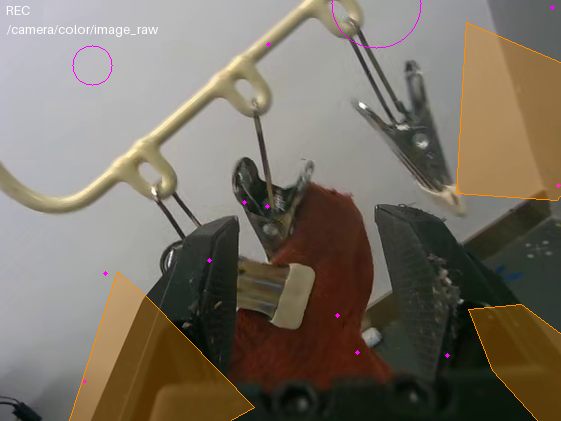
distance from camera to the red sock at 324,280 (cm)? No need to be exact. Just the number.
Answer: 15
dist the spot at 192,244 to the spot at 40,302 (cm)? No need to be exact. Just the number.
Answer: 95
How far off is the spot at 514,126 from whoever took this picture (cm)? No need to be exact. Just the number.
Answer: 92
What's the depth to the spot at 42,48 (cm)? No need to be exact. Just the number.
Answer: 67
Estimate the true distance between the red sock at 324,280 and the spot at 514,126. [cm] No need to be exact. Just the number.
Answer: 99
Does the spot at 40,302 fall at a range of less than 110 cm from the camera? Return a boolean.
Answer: True
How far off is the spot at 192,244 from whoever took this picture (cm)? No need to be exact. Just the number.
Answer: 8
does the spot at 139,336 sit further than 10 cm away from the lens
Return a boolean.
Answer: False
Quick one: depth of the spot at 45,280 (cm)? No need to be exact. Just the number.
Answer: 82
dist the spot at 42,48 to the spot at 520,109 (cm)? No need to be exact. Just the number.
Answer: 104
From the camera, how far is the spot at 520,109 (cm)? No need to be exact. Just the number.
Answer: 86
